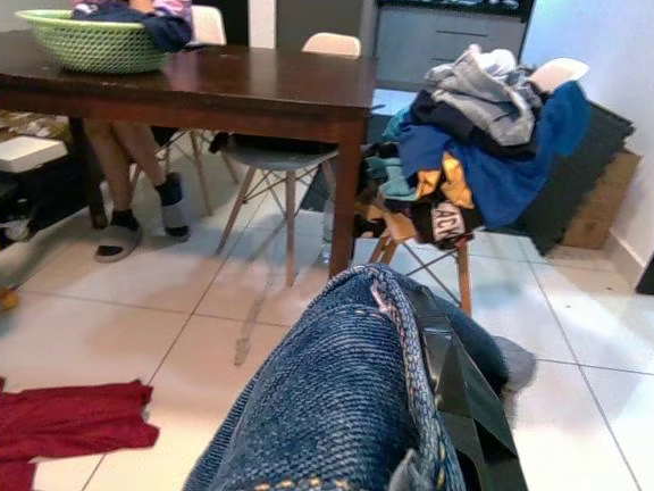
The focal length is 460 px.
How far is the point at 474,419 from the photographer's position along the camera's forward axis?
0.226 feet

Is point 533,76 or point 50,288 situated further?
point 50,288

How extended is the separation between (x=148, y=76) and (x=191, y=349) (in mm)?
655

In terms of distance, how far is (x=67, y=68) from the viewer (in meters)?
0.901

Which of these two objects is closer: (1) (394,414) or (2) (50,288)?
(1) (394,414)

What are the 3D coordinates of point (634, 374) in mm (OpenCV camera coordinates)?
(792, 333, 1167)

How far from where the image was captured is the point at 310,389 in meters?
0.069

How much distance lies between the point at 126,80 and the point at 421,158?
1.878 feet

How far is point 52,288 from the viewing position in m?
1.339

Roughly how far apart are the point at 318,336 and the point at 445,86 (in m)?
0.957

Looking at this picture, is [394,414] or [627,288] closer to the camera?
[394,414]

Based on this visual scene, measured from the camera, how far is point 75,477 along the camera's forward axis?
2.897 ft

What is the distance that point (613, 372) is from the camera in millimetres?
1170

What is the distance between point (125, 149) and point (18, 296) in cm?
51.8

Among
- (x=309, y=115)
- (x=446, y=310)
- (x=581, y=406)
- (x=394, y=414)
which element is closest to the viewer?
(x=394, y=414)

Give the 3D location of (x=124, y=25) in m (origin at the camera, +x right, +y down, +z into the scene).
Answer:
(-0.357, -0.387, 0.820)

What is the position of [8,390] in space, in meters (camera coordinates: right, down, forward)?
(-0.717, 0.326, 1.047)

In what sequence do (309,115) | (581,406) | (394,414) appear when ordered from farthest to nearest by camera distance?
(581,406), (309,115), (394,414)

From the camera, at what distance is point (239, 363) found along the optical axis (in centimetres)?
115.3

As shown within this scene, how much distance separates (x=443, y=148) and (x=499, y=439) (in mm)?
878

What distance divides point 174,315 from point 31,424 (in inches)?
16.19

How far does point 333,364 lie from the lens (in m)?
0.072

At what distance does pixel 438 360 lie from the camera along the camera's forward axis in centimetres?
7.5
